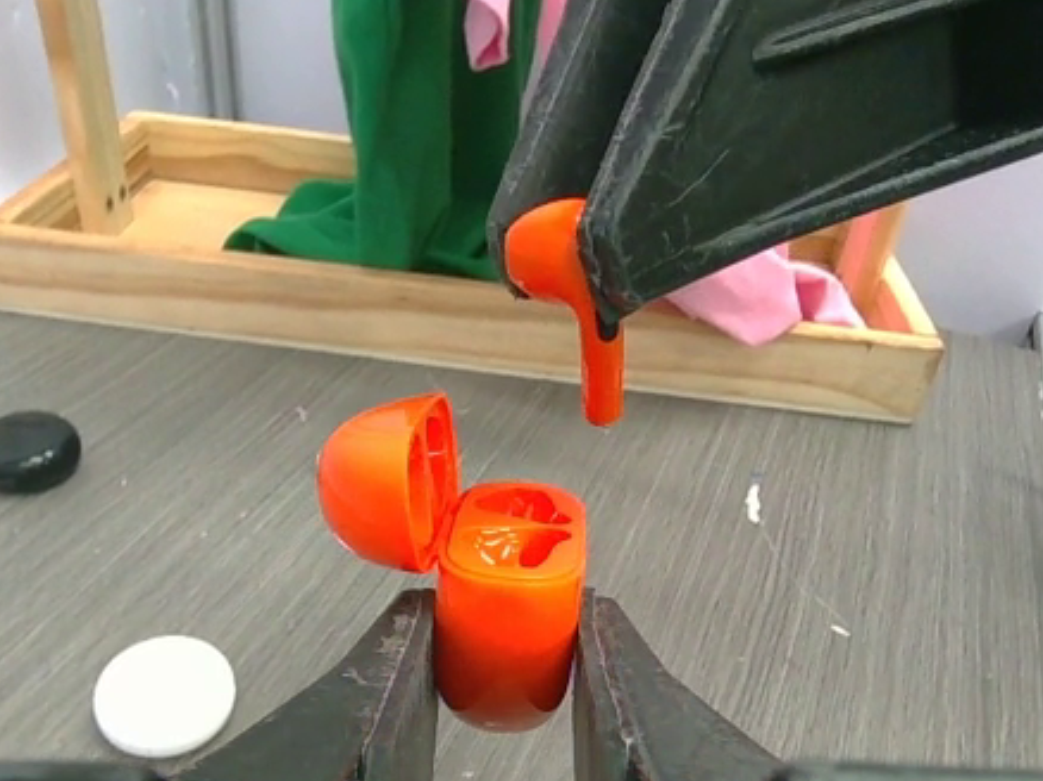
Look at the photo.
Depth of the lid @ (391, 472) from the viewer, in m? roughly 0.123 m
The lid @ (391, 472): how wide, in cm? roughly 2.0 cm
